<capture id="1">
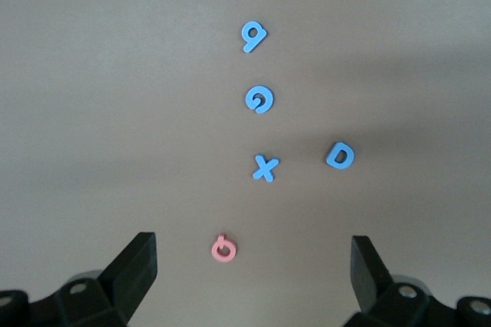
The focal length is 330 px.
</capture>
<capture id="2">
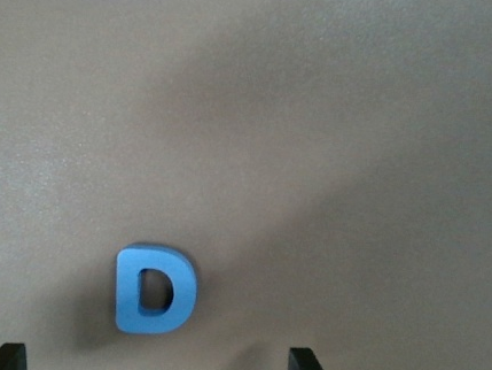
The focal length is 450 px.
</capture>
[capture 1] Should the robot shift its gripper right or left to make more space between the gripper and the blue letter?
left
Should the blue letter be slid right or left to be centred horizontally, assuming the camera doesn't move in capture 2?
right
